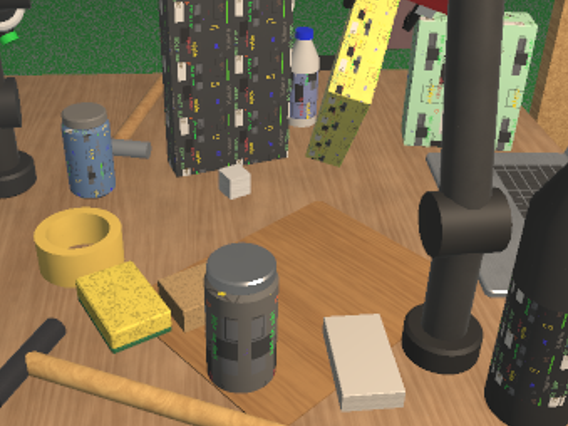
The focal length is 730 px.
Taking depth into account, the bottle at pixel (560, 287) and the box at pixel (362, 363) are 22.5 centimeters apart.
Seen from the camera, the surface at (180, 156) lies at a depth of 109.3 centimeters.
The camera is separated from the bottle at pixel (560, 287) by 62.7 centimeters.
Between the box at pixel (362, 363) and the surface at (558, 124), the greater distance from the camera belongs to the surface at (558, 124).
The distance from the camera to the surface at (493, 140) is 68.2 centimeters.
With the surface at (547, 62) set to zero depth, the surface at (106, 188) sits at -99.9 centimeters.
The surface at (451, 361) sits 76.8 centimeters from the camera.
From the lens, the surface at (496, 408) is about 73.7 centimeters away.
